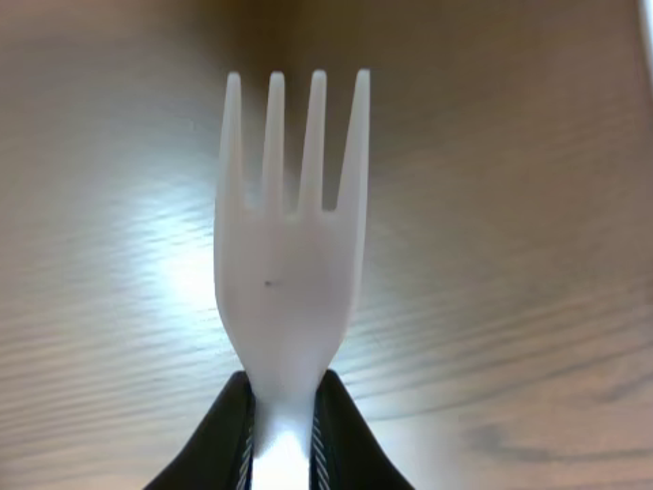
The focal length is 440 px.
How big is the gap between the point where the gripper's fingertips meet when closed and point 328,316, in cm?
2.6

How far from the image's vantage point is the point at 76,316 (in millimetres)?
148

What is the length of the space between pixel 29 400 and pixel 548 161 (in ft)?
0.677

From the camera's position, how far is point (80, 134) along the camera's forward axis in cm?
11.8

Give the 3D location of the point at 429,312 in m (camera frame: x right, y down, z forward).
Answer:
(0.036, 0.024, 0.161)

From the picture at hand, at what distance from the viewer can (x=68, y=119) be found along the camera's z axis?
115 millimetres

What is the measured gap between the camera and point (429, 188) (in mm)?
137

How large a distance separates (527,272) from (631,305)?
1.72 inches

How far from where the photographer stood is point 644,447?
0.209 meters

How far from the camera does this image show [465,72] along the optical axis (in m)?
0.121

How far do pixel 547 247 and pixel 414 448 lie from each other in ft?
0.346

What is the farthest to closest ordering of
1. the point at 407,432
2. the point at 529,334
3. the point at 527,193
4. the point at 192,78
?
the point at 407,432 → the point at 529,334 → the point at 527,193 → the point at 192,78

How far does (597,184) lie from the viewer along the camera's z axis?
142 mm

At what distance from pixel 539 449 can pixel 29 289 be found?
219 millimetres

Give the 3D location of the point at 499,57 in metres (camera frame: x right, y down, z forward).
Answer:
(0.045, -0.049, 0.120)

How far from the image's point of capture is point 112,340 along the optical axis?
0.155m

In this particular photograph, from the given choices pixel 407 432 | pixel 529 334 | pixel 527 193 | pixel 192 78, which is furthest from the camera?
pixel 407 432

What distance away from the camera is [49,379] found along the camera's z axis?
161 mm

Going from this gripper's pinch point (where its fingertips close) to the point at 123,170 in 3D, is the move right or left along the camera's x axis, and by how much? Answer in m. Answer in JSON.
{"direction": "left", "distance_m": 0.050}

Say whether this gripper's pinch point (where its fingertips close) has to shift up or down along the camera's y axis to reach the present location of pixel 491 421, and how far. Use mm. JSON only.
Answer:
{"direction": "down", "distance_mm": 40}

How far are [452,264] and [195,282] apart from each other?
0.282 feet

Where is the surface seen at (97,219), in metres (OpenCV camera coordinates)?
(-0.072, -0.008, 0.131)

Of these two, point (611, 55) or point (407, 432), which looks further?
point (407, 432)

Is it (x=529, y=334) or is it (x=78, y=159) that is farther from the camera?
(x=529, y=334)

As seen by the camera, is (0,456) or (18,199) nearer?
(18,199)

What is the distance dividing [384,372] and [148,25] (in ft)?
0.462

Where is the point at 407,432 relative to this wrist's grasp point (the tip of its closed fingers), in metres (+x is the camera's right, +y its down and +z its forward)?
(0.044, 0.045, 0.098)
